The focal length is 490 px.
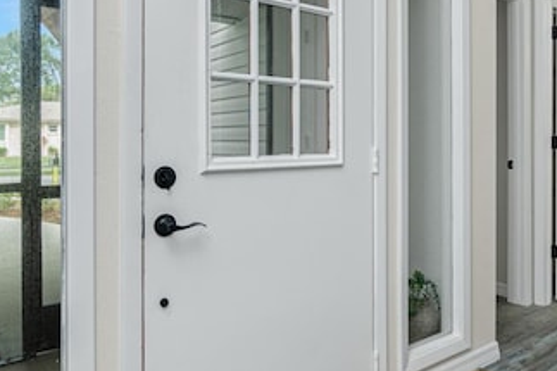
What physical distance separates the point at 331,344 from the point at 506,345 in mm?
1410

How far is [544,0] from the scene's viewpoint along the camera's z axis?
125 inches

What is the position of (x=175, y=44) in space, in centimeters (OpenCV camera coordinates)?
(-31, -44, 148)

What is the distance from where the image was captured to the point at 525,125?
10.7ft

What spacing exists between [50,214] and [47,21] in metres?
0.53

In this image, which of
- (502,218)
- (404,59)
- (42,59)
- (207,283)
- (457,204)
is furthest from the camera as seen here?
(502,218)

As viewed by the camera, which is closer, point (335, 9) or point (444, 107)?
point (335, 9)

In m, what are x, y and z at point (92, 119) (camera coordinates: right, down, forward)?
(-0.51, -0.19, 1.37)

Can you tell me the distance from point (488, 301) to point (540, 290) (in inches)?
42.4

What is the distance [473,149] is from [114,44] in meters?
1.80

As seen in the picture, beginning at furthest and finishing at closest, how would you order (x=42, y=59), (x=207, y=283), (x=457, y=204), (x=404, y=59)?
(x=457, y=204) → (x=404, y=59) → (x=207, y=283) → (x=42, y=59)

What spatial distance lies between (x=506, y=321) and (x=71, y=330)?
2702mm

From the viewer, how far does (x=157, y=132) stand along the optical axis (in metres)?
1.48

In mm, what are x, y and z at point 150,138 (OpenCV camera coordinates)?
(-373, -144, 1467)

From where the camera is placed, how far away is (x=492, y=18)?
8.02 feet

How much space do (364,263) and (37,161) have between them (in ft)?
4.09

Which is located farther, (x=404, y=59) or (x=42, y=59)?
(x=404, y=59)

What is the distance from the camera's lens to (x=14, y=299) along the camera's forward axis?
1.40 m

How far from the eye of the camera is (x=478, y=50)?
2.38 metres

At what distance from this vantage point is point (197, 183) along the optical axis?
157 centimetres

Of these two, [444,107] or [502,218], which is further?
[502,218]

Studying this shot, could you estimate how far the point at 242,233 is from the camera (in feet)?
5.48

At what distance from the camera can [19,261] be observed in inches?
54.7
